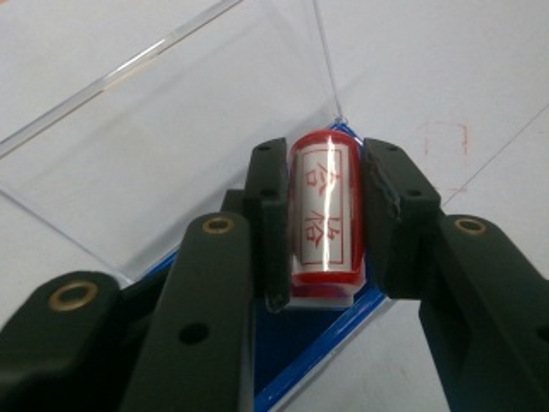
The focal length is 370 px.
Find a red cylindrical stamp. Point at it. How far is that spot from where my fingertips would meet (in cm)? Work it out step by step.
Where the fingertips would meet: pixel (315, 190), depth ≈ 10.8 cm
Red cylindrical stamp: pixel (326, 278), depth ≈ 9.9 cm
Forward = object depth - fingertip depth = 9.9 - 10.8 = -0.9 cm
Right of the fingertips ≈ 0.3 cm
Down from the fingertips ≈ 2.4 cm
Straight-line distance = sqrt(forward^2 + right^2 + down^2) = sqrt((-0.9)^2 + 0.3^2 + 2.4^2) = 2.6 cm
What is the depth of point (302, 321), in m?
0.17
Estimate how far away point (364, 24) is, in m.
0.24
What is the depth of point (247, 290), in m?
0.07
